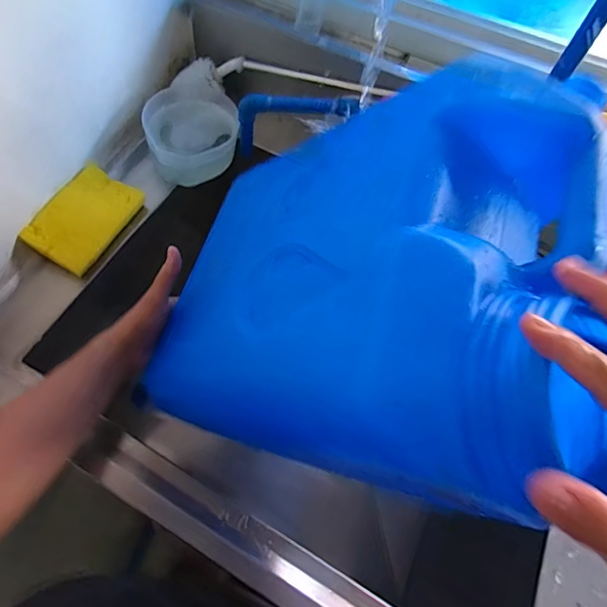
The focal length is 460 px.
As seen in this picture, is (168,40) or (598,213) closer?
(598,213)

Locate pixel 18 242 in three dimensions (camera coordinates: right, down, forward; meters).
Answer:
(-0.371, -0.079, 0.560)

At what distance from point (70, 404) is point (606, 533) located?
403 millimetres

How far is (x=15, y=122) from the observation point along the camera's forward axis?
0.468 metres

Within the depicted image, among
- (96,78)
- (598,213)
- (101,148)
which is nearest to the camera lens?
(598,213)

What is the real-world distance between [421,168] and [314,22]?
47.0 cm

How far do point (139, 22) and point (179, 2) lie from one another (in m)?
0.114

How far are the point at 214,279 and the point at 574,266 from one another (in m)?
0.315

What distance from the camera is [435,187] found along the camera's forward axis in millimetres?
331

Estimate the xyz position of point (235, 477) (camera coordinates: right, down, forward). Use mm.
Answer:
(-135, 329, 917)

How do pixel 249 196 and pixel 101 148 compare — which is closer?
pixel 249 196

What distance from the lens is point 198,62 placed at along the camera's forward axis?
684 millimetres

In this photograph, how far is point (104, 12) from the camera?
1.715 ft

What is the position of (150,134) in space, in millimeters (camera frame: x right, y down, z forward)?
(-229, -253, 648)

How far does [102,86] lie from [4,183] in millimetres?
194

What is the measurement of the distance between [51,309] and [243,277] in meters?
0.301

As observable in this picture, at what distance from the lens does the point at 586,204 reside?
0.314 metres

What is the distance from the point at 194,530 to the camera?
49.0 cm

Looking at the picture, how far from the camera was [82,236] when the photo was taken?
58.0 cm

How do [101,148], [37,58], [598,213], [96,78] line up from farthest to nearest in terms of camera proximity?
[101,148]
[96,78]
[37,58]
[598,213]

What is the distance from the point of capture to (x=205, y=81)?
687 mm

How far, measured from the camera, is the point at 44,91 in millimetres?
489

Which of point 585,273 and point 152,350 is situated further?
point 152,350
